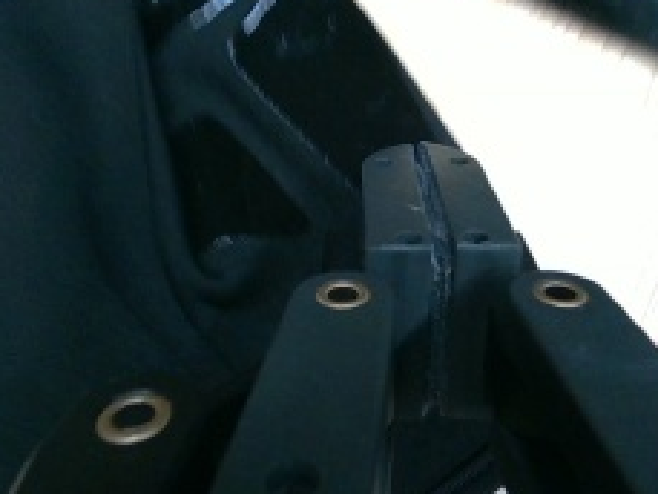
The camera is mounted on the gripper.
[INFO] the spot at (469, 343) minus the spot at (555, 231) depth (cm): -4.3
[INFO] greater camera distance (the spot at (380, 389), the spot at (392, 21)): spot at (392, 21)
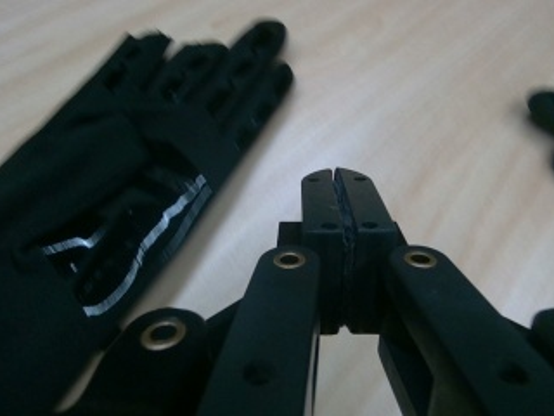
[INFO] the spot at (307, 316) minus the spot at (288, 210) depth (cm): -11.2
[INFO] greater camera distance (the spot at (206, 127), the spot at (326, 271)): spot at (206, 127)
